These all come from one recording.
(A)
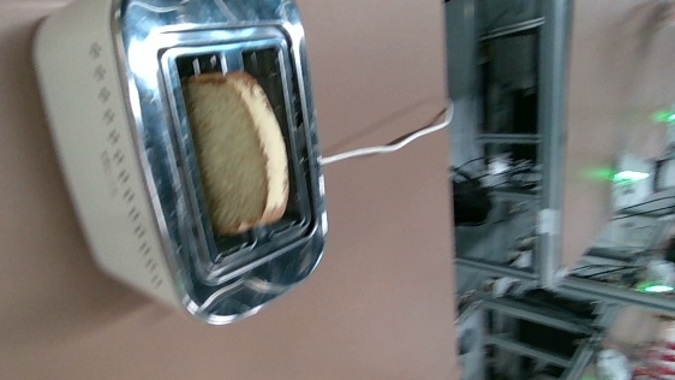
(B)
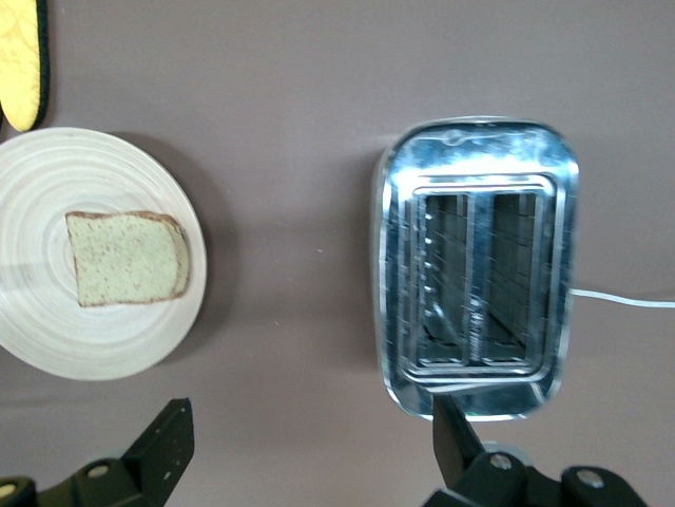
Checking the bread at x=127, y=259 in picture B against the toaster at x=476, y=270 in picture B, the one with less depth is the toaster.
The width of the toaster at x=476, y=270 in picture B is 16 cm.
